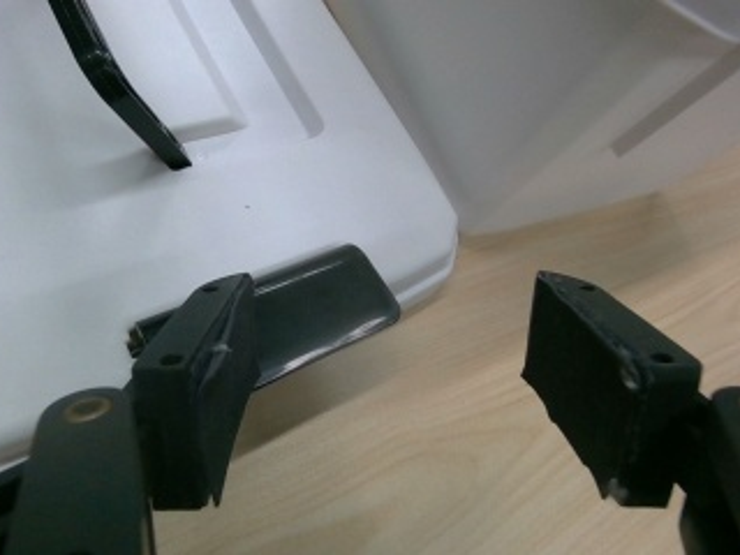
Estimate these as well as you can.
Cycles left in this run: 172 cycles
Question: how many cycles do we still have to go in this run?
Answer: There are 172 cycles left.

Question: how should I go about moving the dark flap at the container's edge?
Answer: Grip it lightly by its free end and swing it gently rather than yanking it, since it looks like thin plastic.

Question: Point <146, 389> or the black latch at pixel <317, 311>, farther from camera? Return JSON.
Answer: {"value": "black latch at pixel <317, 311>"}

Question: Using depth, how far is point <345, 257> from the black latch at pixel <317, 311> in centimeters? Return JSON.
Answer: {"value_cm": 2.1}

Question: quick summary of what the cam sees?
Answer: An open two-jaw black gripper is over a light wood-look surface, with one jaw by a black flap on the edge of a white plastic container and another pale plastic item behind it.

